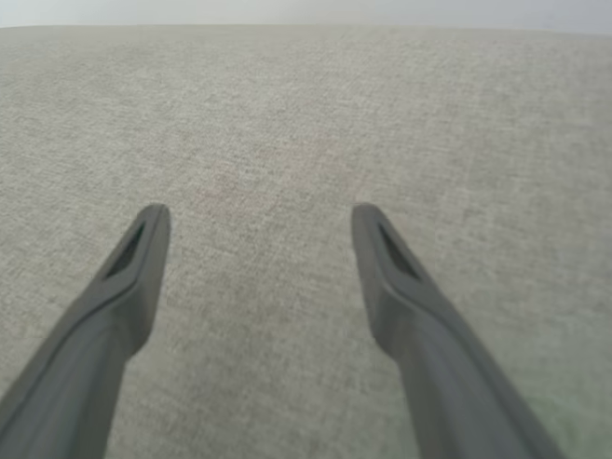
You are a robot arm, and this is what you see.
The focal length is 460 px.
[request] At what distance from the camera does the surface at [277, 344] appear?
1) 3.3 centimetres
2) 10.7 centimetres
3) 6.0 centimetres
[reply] 2
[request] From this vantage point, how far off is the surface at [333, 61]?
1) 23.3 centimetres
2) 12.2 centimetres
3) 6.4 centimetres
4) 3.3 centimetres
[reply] 1
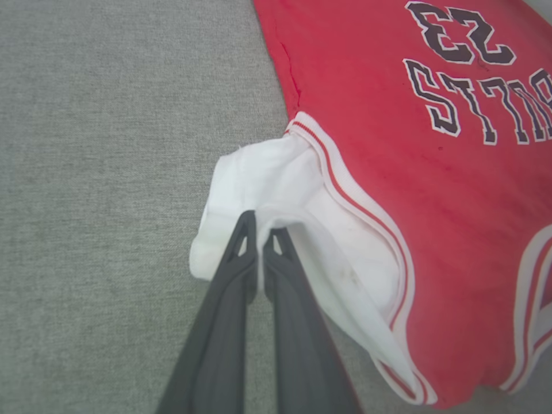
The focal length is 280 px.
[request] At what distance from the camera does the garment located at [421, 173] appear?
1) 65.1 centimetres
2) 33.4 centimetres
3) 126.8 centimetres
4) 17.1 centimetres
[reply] 4
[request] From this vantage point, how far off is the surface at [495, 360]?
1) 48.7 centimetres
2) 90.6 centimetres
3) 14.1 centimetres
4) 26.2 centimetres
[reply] 3
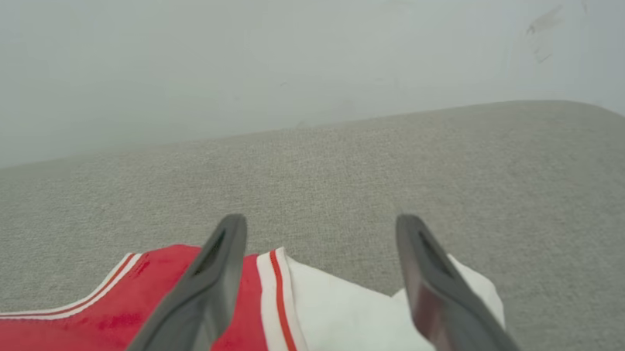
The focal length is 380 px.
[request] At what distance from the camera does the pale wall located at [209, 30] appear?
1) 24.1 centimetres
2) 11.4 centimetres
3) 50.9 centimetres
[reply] 3
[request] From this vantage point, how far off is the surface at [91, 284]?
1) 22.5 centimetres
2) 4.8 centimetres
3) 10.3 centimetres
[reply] 1
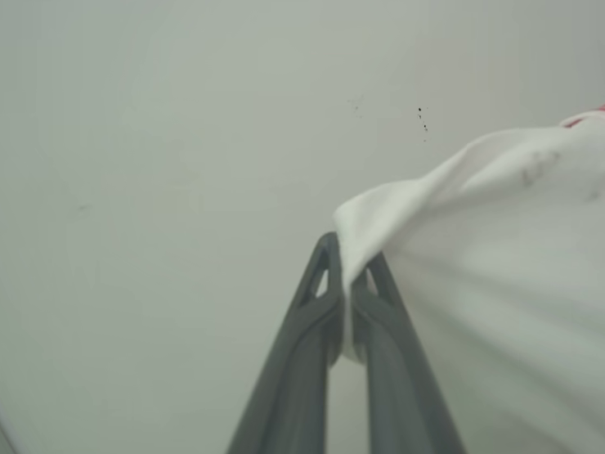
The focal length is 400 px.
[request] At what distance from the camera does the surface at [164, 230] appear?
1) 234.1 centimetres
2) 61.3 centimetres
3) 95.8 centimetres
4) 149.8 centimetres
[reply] 2
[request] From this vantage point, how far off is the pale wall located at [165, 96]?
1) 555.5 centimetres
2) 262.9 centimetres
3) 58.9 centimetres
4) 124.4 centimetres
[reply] 3
